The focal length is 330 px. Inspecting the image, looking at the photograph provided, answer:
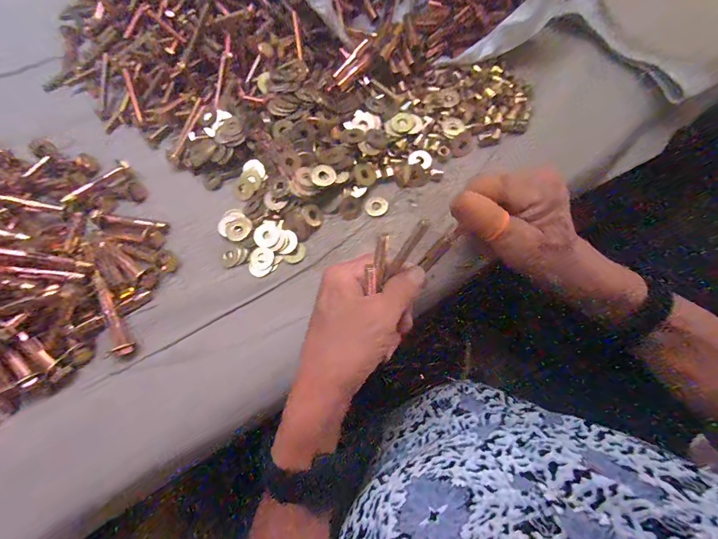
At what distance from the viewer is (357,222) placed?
0.294 m

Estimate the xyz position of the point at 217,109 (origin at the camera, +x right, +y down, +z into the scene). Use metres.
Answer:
(-0.133, -0.151, 0.309)

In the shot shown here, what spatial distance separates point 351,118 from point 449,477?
0.304 meters

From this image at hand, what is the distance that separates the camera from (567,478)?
0.209 m

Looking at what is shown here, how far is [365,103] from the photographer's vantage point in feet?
1.017

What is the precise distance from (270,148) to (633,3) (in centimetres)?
33.8

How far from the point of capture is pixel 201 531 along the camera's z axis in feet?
0.771

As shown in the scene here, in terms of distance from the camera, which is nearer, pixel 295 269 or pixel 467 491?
pixel 467 491

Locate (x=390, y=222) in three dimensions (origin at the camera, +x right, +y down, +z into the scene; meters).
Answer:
(0.028, -0.043, 0.294)

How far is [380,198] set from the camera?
0.297m

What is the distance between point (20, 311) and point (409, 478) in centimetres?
31.0

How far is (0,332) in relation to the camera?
0.773 ft

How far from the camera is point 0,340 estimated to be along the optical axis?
0.236 m

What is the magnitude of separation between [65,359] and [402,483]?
272mm

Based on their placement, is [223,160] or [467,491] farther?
[223,160]

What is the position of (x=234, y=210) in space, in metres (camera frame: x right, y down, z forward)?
(-0.114, -0.054, 0.300)

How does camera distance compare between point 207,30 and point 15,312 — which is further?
point 207,30

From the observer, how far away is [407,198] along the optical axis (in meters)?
0.296

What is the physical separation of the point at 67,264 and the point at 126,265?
0.131 feet

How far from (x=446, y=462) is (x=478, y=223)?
17.2 cm

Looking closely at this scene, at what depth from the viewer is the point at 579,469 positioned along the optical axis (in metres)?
0.210

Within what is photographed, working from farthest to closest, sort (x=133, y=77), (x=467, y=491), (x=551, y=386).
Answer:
(x=133, y=77) > (x=551, y=386) > (x=467, y=491)

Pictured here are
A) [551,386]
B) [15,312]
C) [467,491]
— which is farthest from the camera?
[551,386]
